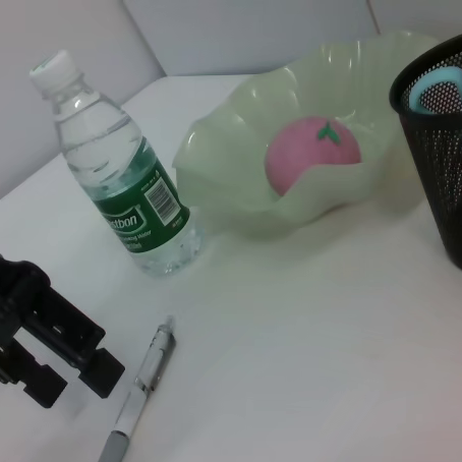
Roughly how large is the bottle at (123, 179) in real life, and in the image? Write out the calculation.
Physical span ~ 17.8 cm
Opposite edges: (47, 59), (180, 268)
Span in pixels = sqrt((180 - 47)**2 + (268 - 59)**2) = 248 px
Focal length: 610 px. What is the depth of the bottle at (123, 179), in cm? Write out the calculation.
Depth = focal length * physical span / span in pixels = 610 * 17.8 / 248 = 43.8 cm
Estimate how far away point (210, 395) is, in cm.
35.9
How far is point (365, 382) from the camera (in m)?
0.313
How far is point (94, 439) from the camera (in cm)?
37.8
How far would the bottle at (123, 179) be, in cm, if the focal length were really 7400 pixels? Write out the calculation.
Depth = focal length * physical span / span in pixels = 7400 * 17.8 / 248 = 531.1 cm
